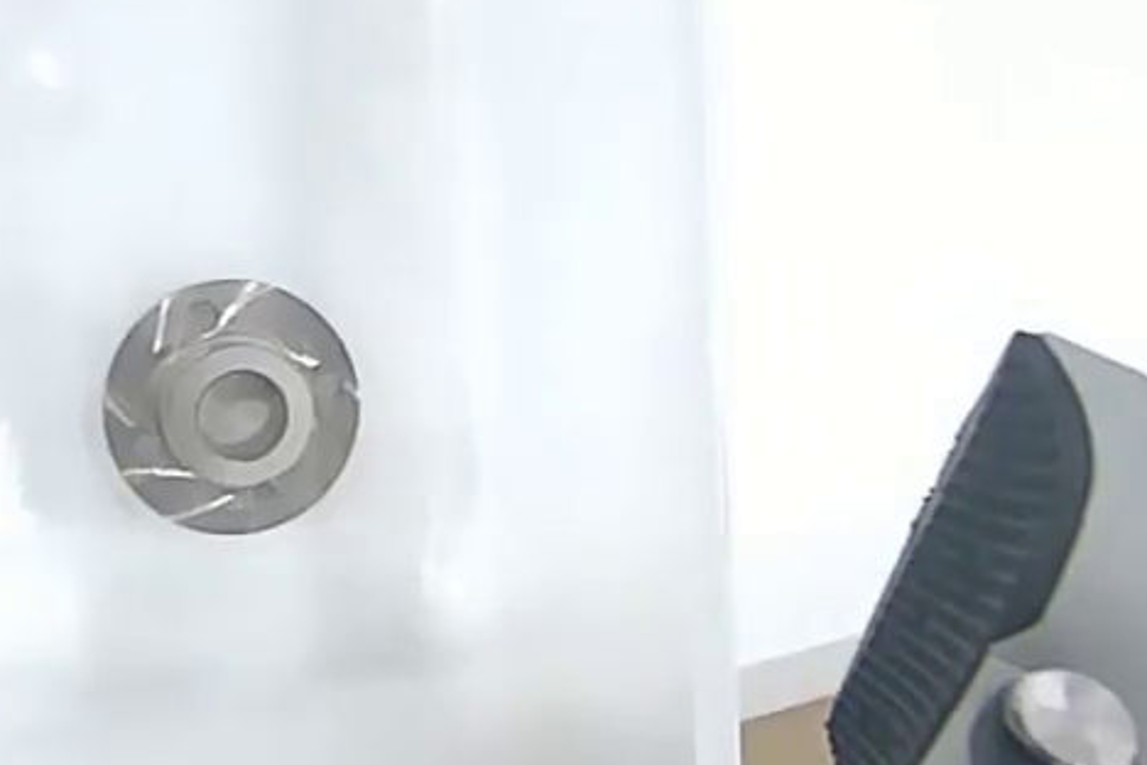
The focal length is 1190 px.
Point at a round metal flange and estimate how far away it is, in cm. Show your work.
Location: (229, 393)
Edge pixels: (104, 407), (359, 407)
Size in the image = 359 - 104 = 255 px
Actual size ≈ 5.4 cm
Depth = focal length · actual size / size in the image = 1190 · 5.4 / 255 = 25.2 cm
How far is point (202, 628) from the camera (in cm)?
25.7
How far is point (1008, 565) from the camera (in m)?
0.086
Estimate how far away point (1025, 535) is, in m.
0.087
